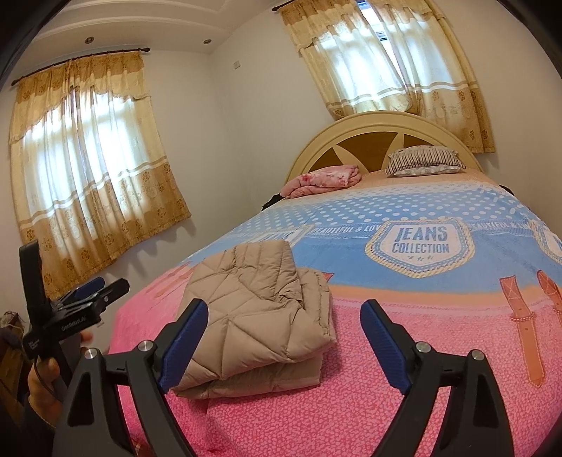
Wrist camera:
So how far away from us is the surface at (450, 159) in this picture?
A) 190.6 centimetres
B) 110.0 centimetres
B)
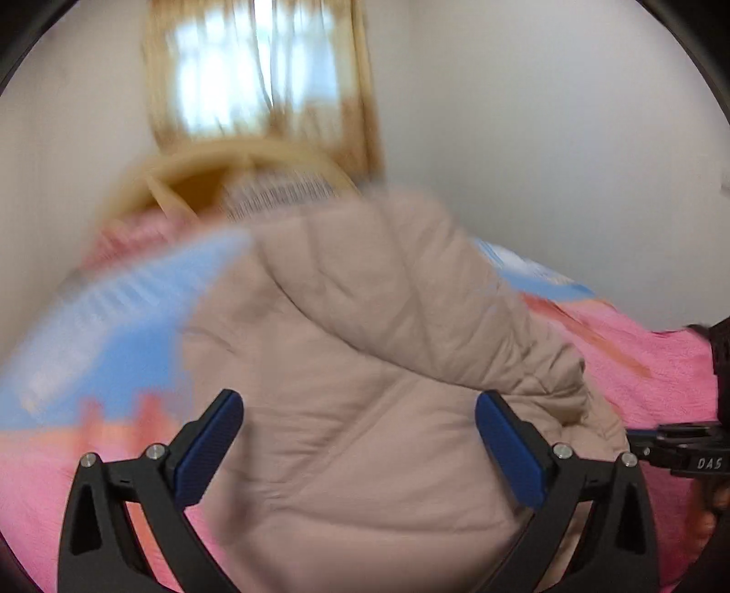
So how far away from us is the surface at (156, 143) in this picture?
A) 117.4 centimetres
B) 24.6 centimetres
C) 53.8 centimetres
A)
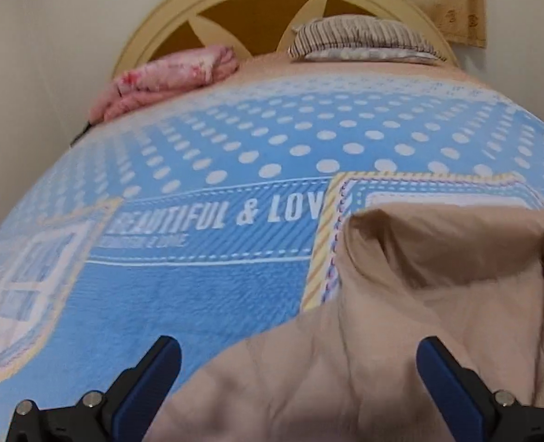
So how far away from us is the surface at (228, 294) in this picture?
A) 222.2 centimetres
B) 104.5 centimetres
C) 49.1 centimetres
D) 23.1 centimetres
D)
